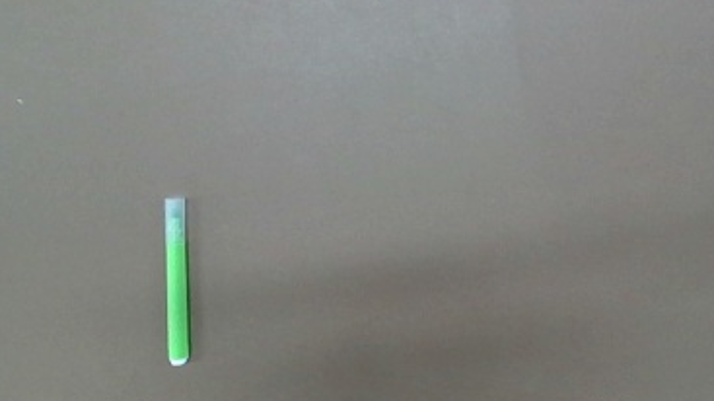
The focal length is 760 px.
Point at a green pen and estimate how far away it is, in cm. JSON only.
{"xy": [178, 283], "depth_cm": 58.4}
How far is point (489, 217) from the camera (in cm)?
59.5
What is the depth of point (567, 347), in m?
0.603
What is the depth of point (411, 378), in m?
0.602
